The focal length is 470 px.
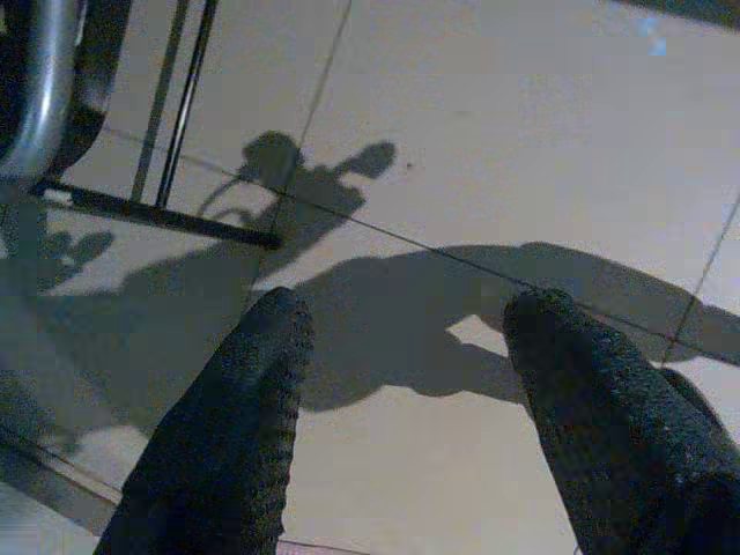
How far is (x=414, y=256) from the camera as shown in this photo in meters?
0.66

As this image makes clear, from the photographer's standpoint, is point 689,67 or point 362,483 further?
point 362,483

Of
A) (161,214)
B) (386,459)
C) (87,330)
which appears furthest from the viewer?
(87,330)

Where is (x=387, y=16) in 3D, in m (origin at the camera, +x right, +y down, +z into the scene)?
(0.022, -0.365, 0.654)

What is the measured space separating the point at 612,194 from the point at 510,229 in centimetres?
13.4

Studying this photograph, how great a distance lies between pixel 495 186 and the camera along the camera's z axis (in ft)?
2.08

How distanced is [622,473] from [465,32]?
0.68 m

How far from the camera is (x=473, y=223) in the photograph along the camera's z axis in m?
0.64

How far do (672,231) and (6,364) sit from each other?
1122 millimetres

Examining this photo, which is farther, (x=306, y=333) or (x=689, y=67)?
(x=689, y=67)

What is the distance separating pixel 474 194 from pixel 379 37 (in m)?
0.26

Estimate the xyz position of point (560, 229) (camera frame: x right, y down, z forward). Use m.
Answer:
(0.247, -0.063, 0.617)

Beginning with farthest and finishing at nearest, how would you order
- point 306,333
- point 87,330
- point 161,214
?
point 87,330, point 161,214, point 306,333

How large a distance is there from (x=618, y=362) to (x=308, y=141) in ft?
2.19

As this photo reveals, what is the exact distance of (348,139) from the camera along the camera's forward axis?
0.68 metres

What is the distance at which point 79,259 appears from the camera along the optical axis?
2.686ft

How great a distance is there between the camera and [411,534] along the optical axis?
68.8 centimetres

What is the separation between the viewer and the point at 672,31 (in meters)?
0.58

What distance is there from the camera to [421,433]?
672mm

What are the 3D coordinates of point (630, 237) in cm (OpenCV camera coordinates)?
(33.1, -5.1, 59.7)

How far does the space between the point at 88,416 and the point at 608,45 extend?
1011 mm

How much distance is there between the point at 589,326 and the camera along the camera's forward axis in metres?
0.08
